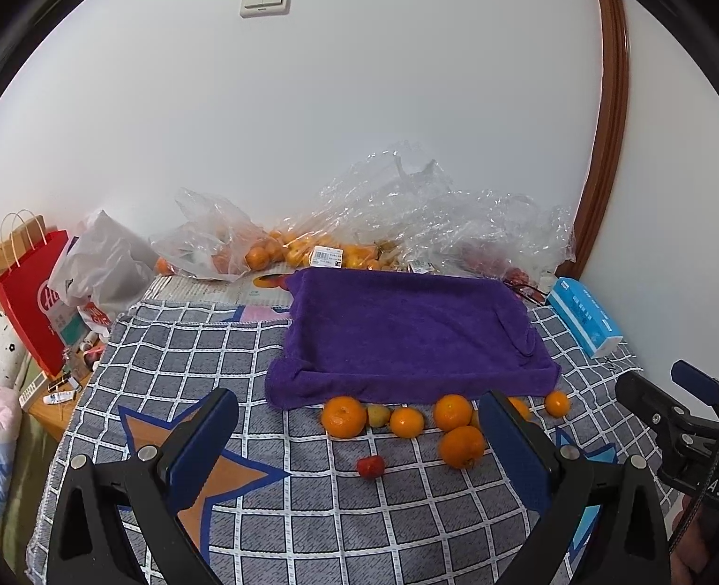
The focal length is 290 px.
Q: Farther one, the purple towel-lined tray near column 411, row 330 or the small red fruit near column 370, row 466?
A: The purple towel-lined tray, I'd say.
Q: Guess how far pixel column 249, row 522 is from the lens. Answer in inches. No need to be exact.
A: Somewhere near 6 inches.
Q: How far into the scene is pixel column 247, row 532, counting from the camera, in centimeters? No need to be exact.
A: 15 centimeters or so.
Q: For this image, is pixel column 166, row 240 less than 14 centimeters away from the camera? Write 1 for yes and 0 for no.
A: 0
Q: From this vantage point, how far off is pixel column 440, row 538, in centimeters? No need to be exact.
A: That's 16 centimeters.
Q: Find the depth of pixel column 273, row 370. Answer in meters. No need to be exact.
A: Approximately 0.26 meters.
